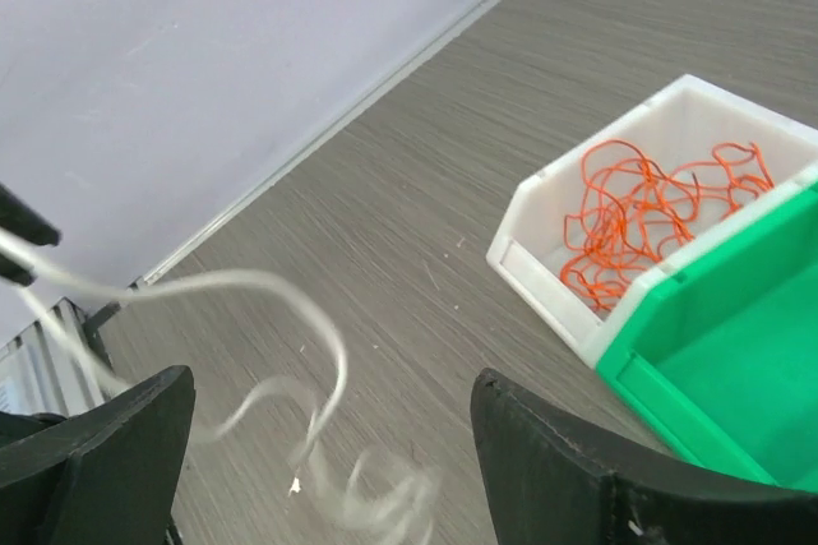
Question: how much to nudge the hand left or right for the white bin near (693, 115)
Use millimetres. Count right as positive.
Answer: +250

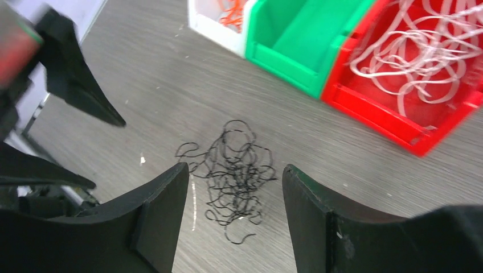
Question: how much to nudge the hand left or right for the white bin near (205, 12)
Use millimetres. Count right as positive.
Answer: -48

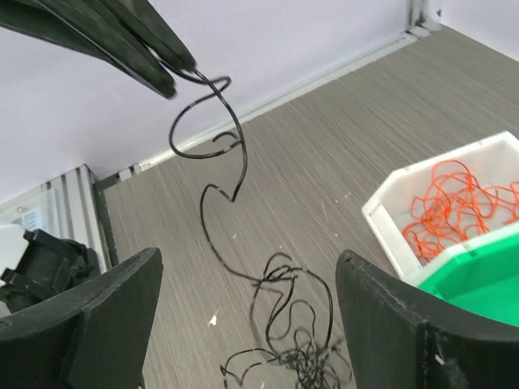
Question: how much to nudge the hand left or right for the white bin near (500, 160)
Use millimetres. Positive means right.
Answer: +285

